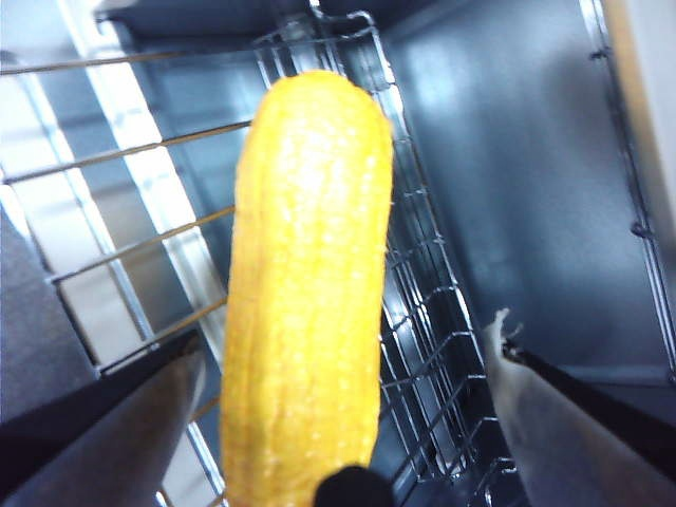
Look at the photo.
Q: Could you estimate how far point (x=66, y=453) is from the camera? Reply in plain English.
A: The distance from the camera to point (x=66, y=453) is 7.6 cm.
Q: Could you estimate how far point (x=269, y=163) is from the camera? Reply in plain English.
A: The distance from the camera to point (x=269, y=163) is 11.6 cm.
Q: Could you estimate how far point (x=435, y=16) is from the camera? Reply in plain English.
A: The distance from the camera to point (x=435, y=16) is 26.4 cm.
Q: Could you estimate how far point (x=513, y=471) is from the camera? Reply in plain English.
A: The distance from the camera to point (x=513, y=471) is 26.1 cm.
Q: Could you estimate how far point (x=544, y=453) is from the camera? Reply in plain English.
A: The distance from the camera to point (x=544, y=453) is 10.4 cm.
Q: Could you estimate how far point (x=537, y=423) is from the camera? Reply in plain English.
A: The distance from the camera to point (x=537, y=423) is 10.6 cm.
